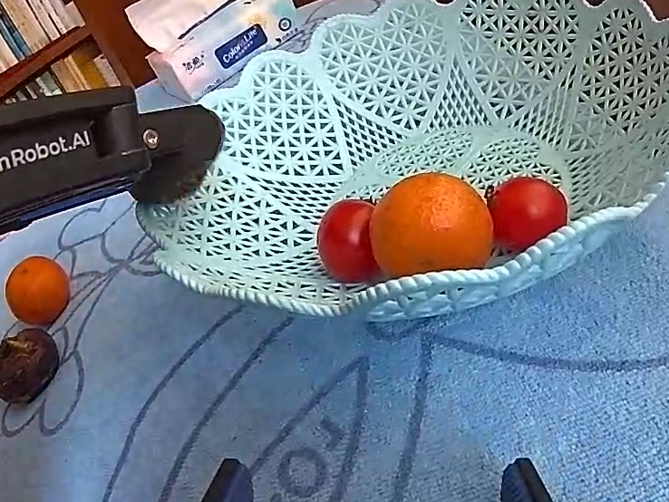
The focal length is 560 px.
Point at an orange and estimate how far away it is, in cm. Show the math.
Pixel: (431, 222)
Opposite edges: (370, 230), (490, 216)
Span in pixels = √((490 - 370)² + (230 - 216)²) = 121 px
Actual span ≈ 3.7 cm
Depth = focal length · actual span / span in pixels = 560 · 3.7 / 121 = 17.1 cm
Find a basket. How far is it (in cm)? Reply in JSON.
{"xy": [486, 87], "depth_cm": 25.1}
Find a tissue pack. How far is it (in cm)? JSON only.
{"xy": [208, 18], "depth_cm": 42.3}
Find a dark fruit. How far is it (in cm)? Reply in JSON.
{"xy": [27, 357], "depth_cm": 22.9}
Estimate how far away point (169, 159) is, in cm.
15.3
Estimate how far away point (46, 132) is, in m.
0.08
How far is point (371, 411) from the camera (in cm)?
16.5
